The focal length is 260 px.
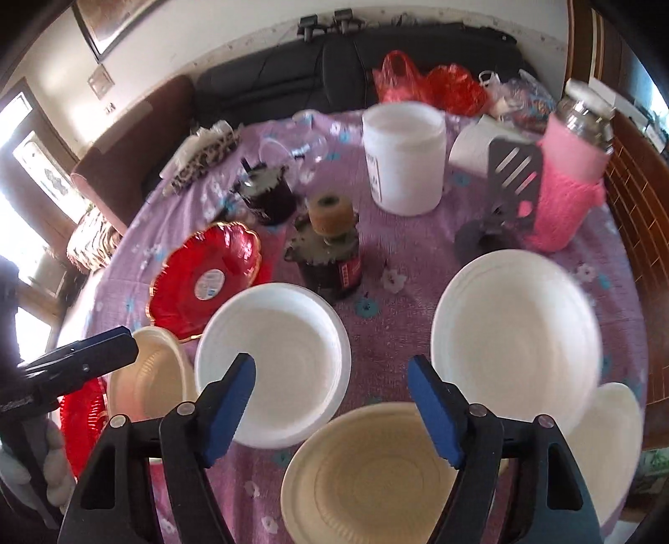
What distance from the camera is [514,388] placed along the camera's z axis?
0.16 metres

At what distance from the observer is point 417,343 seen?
0.21 m

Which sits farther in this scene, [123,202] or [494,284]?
[123,202]

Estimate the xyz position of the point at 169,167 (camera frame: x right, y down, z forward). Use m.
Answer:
(-0.377, -0.285, 0.467)

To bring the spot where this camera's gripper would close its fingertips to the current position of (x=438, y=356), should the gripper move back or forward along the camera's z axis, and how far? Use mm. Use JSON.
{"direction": "forward", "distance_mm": 24}

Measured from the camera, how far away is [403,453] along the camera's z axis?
168 mm

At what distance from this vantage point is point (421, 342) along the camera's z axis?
0.676 ft

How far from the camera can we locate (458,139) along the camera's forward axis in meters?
0.29

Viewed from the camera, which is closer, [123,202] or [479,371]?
[479,371]

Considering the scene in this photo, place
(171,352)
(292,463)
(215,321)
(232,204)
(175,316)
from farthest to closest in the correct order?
(232,204) > (175,316) > (171,352) > (215,321) > (292,463)

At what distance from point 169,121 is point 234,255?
147.9 centimetres

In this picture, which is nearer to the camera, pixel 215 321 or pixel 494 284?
pixel 494 284

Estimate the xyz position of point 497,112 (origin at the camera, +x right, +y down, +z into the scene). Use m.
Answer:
(0.628, -0.661, 0.636)

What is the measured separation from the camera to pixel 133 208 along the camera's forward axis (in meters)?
1.04

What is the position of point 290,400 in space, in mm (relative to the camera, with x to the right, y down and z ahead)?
(-34, 95, 204)

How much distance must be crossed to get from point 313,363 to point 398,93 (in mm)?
914

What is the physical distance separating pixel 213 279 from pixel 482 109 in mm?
1044

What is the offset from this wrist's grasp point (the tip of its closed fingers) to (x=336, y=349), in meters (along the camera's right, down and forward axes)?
(0.003, 0.007, 0.054)

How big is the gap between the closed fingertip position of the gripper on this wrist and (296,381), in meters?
0.10

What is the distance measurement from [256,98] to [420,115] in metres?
1.25

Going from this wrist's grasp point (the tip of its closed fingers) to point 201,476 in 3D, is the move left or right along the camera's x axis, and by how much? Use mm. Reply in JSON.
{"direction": "left", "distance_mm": 33}

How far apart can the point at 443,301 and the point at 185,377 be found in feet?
0.71

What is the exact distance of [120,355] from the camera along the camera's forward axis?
11.7 cm

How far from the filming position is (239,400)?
8.9cm

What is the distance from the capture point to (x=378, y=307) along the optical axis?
0.748 feet

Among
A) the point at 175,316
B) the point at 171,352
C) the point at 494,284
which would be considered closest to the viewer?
the point at 494,284

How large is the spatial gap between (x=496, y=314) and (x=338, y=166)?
27.6cm
